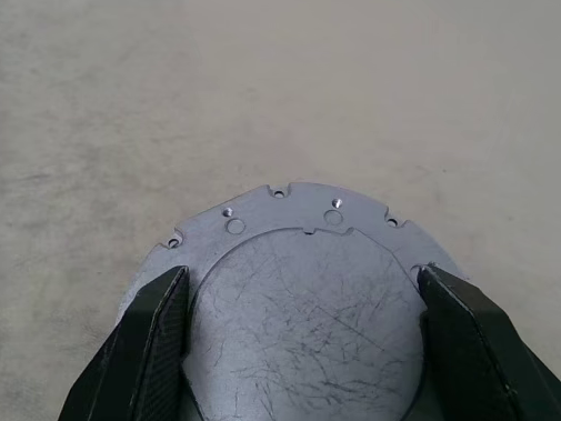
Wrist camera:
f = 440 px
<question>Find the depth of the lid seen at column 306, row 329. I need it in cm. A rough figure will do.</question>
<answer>9 centimeters</answer>
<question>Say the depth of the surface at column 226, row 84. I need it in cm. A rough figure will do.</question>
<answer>16 centimeters</answer>
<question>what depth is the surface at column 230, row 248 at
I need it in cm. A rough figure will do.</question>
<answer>10 centimeters</answer>
